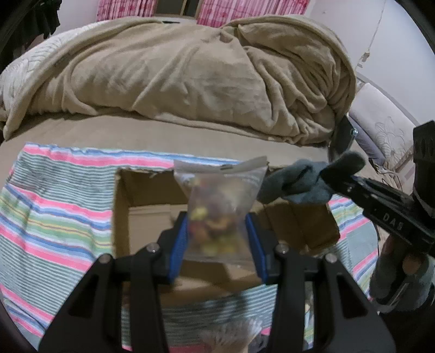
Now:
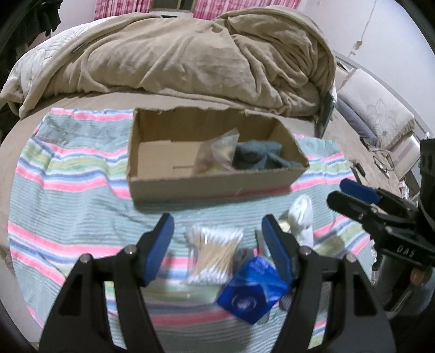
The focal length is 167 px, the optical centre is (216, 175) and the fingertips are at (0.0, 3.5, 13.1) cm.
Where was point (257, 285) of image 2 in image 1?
out of view
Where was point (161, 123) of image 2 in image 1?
[155, 184]
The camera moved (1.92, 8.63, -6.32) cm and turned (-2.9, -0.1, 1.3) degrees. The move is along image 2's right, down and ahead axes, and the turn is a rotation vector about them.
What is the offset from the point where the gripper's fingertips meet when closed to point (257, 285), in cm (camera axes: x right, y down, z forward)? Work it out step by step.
In image 1: out of view, so can't triangulate
Estimated depth ≈ 14.5 cm
Right of the camera ≈ 4.3 cm
Down from the camera ≈ 11.6 cm
From the fingertips = (right, down, depth) − fingertips = (4.3, 11.6, 14.5) − (0.0, 3.5, 13.1) = (4.3, 8.1, 1.4) cm
Between the fingers? no
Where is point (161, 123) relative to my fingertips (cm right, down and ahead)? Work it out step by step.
In image 1: (155, 184)
Lens distortion: too large to triangulate
Estimated depth ≈ 23.9 cm
Right of the camera ≈ -8.6 cm
Down from the camera ≈ -8.1 cm
From the fingertips = (right, down, depth) − fingertips = (-8.6, -8.1, 23.9) − (0.0, 3.5, 13.1) = (-8.6, -11.6, 10.8) cm
Between the fingers? no
